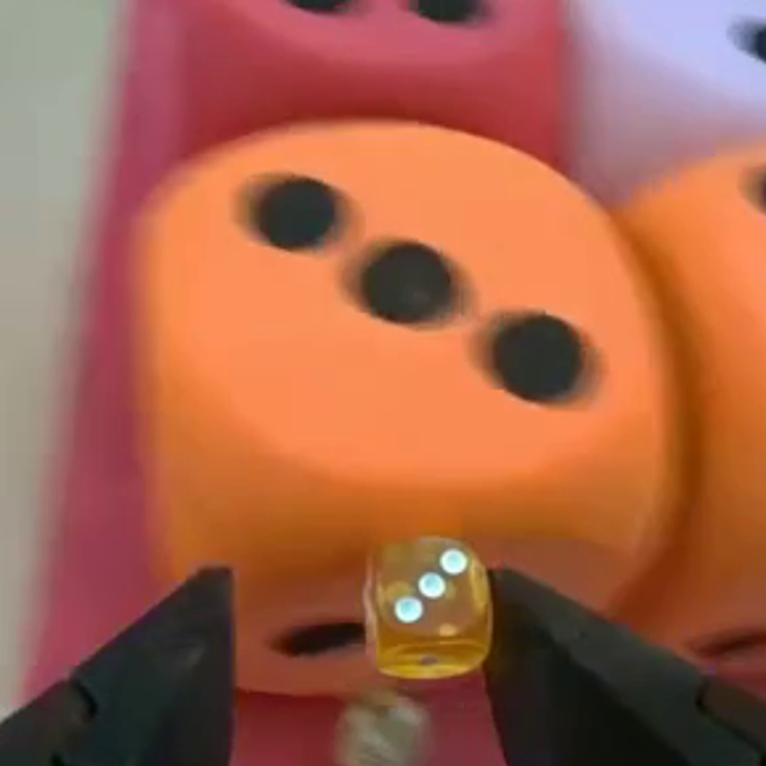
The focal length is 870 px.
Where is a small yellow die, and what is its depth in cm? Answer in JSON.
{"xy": [425, 610], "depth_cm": 10.1}
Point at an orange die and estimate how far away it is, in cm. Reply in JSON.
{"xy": [372, 385], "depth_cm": 11.7}
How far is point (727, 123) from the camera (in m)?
0.164
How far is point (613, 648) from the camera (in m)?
0.081
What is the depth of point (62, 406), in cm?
20.8
